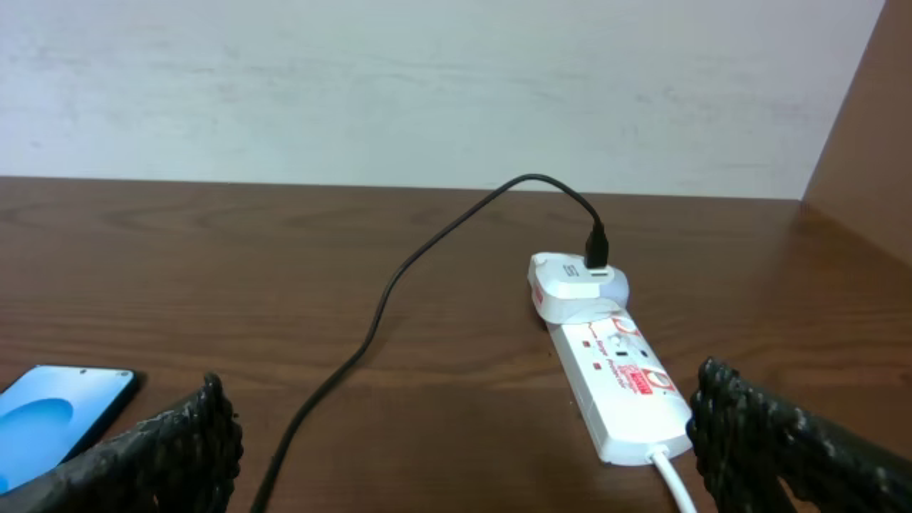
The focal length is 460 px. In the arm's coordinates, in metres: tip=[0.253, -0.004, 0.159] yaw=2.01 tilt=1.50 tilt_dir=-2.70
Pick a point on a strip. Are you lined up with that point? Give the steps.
Strip: at (616, 374)
Where the gripper would land if lowered straight down: below the image
Error right in the image ≈ 0.115 m
Error up in the image ≈ 0.167 m
Image right, in the arm's axes = (cos(yaw), sin(yaw)) = (cos(2.01), sin(2.01)) = (-0.425, 0.905)
Image up, in the arm's axes = (-sin(yaw), cos(yaw)) = (-0.905, -0.425)
Move = error right × image right + error up × image up = 0.115 × (-0.425, 0.905) + 0.167 × (-0.905, -0.425) = (-0.200, 0.033) m
Target = tip + move = (0.253, -0.004) + (-0.200, 0.033) = (0.053, 0.029) m
Length of the move = √((-0.200)² + 0.033²) = 0.203 m
Lined up (within 0.02 m)? 0.203 ≥ 0.02, so no
